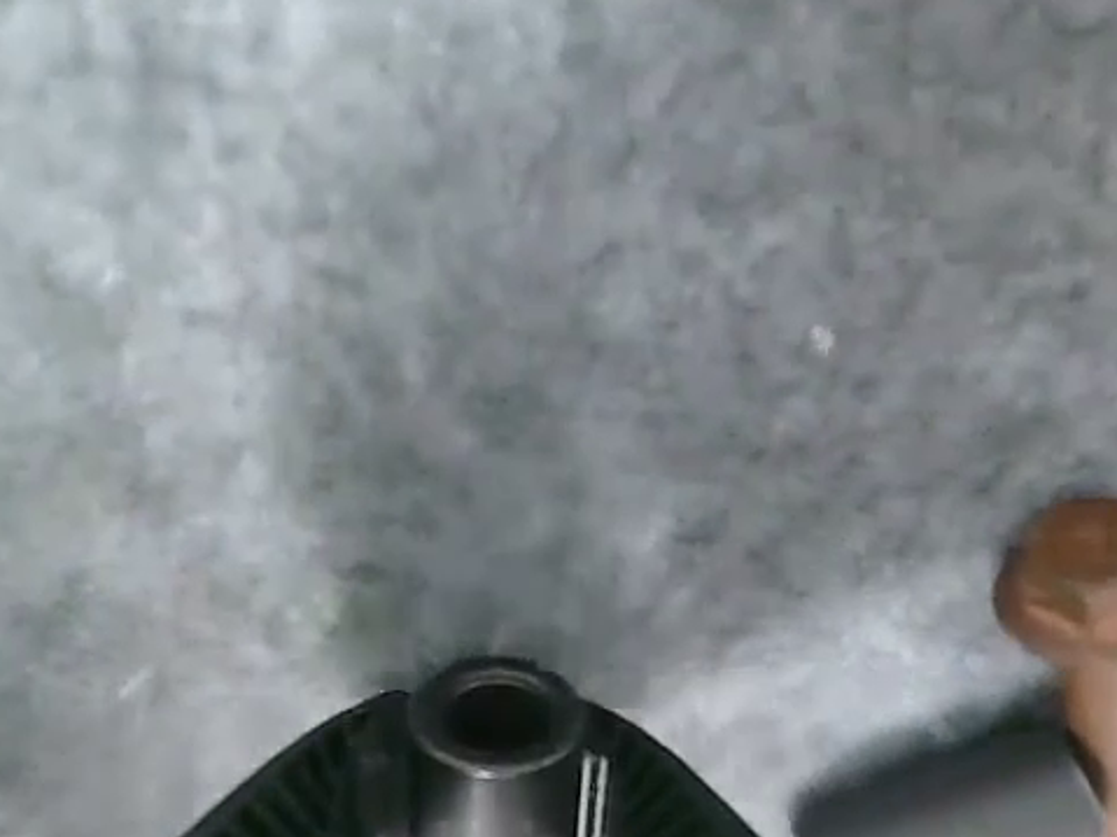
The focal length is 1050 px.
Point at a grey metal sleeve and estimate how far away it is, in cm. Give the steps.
Location: (495, 723)
Edges: (416, 824), (574, 824)
Apparent size = 574 - 416 = 158 px
Actual size ≈ 1.7 cm
Distance = focal length * actual size / apparent size = 1050 * 1.7 / 158 = 11.3 cm
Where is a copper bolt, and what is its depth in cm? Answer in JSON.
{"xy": [1101, 588], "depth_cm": 10.7}
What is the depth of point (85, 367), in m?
0.100
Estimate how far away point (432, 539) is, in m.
0.114
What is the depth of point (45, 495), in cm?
10.7
